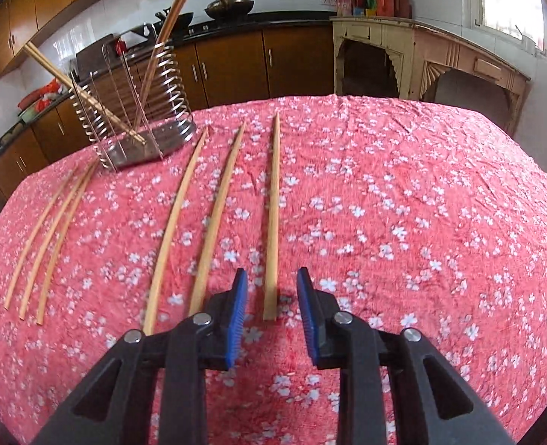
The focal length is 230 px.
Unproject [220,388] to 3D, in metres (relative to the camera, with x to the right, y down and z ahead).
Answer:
(-0.028, 0.088, 0.097)

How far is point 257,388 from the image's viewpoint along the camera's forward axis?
0.317 feet

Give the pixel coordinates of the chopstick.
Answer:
(272, 214)

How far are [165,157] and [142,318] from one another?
194 millimetres

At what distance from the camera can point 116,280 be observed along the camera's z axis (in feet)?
0.469

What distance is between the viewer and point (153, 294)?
0.425ft

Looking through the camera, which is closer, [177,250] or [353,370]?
[353,370]

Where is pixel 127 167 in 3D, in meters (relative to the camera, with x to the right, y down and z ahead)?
(-0.187, -0.069, 0.248)

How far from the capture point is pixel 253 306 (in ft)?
0.419

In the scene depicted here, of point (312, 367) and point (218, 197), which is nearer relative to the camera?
point (312, 367)

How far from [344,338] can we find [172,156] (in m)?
0.259

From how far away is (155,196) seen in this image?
0.201 metres

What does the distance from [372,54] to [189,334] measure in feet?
5.078

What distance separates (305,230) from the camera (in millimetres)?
162

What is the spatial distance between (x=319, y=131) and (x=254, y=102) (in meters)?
0.142

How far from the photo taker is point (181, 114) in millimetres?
241

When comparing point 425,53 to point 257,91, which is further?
point 257,91

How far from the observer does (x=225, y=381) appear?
0.099 metres
